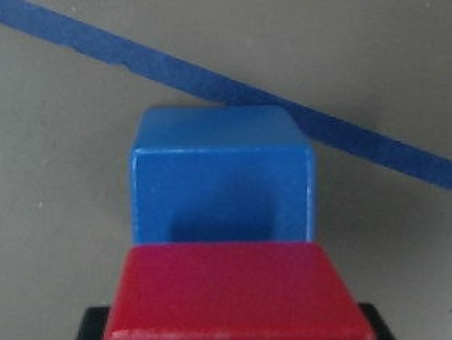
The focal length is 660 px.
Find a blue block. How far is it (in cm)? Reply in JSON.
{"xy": [219, 177], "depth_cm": 17.4}
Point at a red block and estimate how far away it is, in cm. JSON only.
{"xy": [240, 332], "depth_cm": 12.6}
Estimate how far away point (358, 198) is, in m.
0.227
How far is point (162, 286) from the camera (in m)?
0.144
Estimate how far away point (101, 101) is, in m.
0.221
